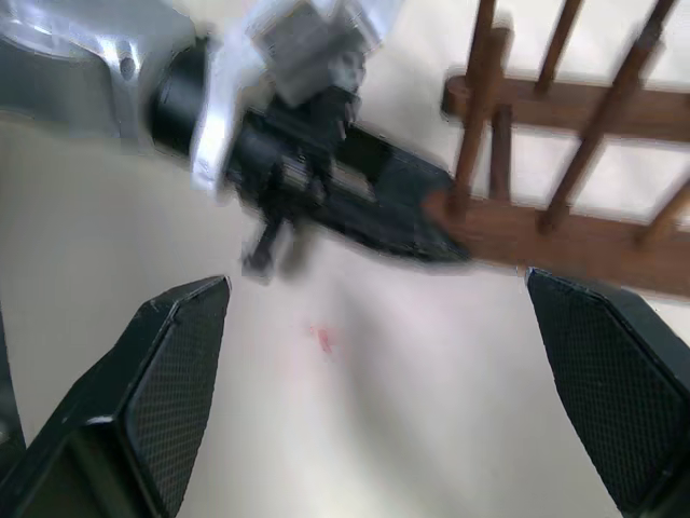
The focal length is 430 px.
Operator: what depth is the spot at pixel (253, 398) at
Robot: Roughly 164 mm from the viewpoint.
Operator: How far away from the viewer does the spot at pixel (349, 364) sit?
Robot: That's 168 mm.
Operator: From this vantage point, how far off is the spot at pixel (140, 39)?
Robot: Depth: 137 mm.
Operator: Which object has the greater depth, the spot at pixel (256, 370) or the spot at pixel (685, 360)?
Robot: The spot at pixel (256, 370) is more distant.
